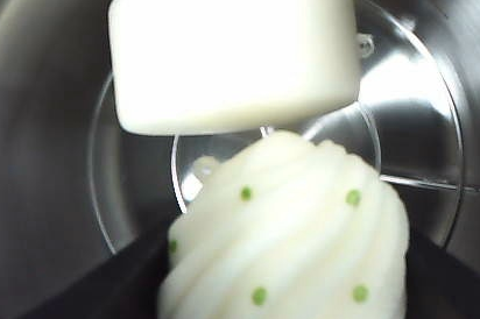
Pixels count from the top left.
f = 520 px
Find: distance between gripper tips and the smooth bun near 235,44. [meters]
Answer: 0.046 m, roughly.
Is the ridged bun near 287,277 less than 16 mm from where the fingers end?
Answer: No
